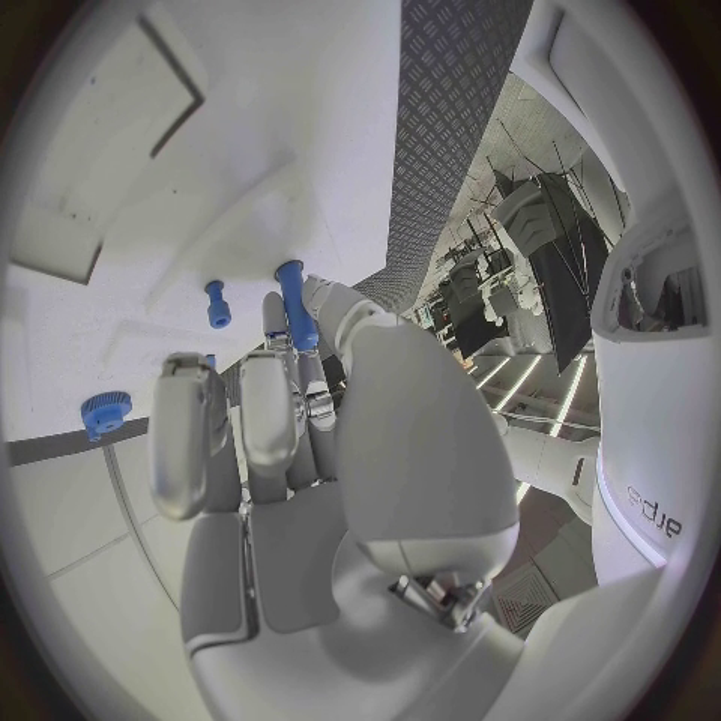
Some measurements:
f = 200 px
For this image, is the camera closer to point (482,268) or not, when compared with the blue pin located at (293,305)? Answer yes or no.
no
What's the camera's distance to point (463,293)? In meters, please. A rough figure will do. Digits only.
1.79
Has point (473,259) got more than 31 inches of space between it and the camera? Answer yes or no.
yes
